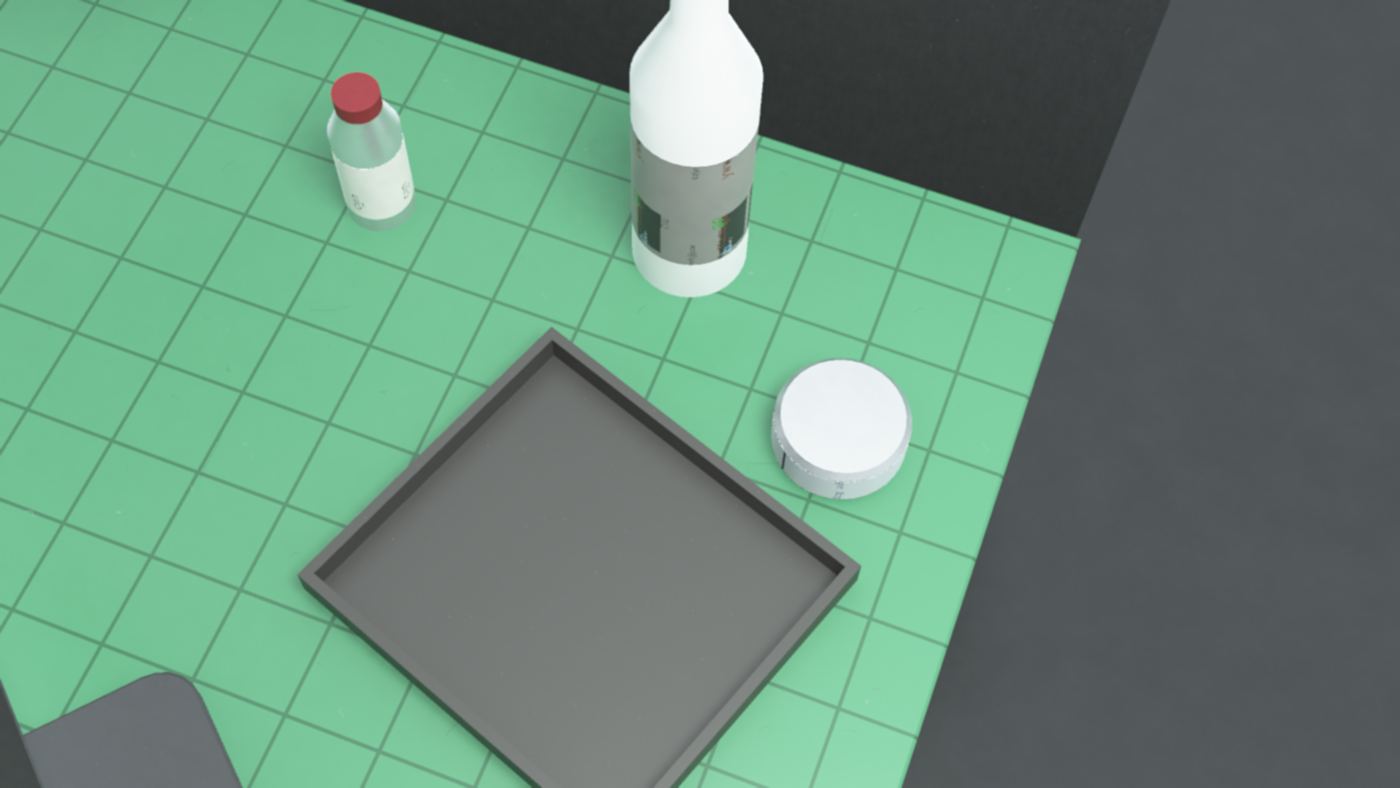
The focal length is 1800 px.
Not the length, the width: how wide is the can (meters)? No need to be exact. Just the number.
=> 0.08
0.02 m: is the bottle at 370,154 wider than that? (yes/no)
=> yes
